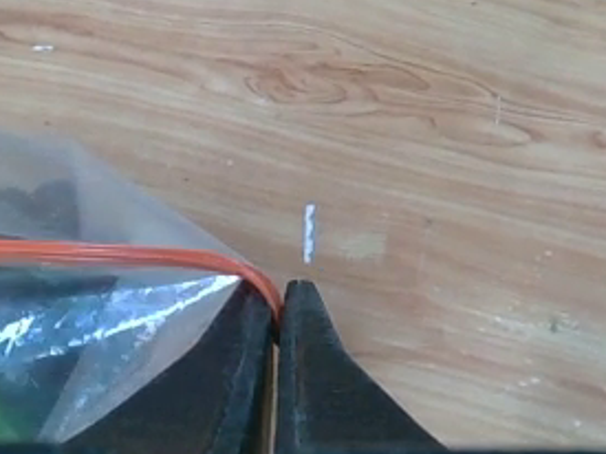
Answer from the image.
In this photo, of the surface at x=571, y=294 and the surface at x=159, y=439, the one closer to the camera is the surface at x=159, y=439.
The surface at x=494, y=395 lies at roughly 338 mm from the camera.
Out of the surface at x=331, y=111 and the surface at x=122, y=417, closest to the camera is the surface at x=122, y=417.
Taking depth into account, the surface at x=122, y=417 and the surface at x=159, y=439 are 8 mm apart.
